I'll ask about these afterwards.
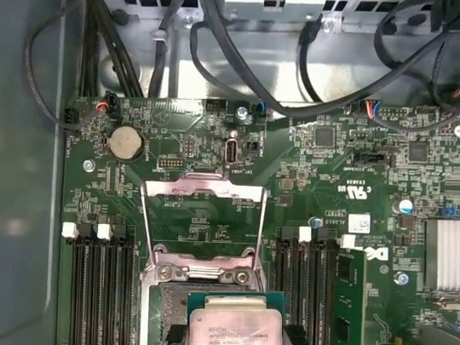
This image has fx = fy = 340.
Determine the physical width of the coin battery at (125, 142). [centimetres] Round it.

2cm

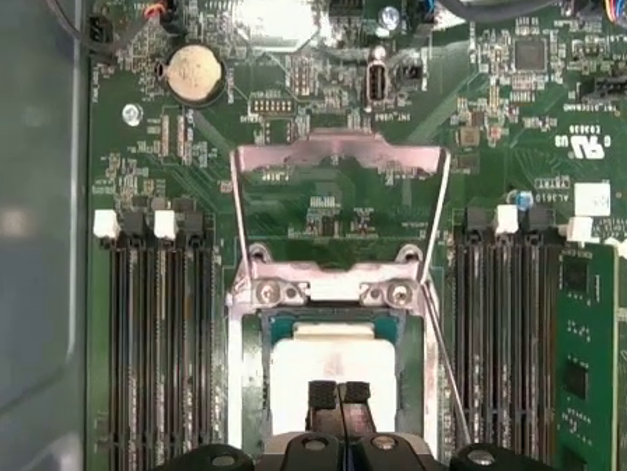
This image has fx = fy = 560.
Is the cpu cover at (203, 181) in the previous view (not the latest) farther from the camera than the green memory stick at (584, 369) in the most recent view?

yes

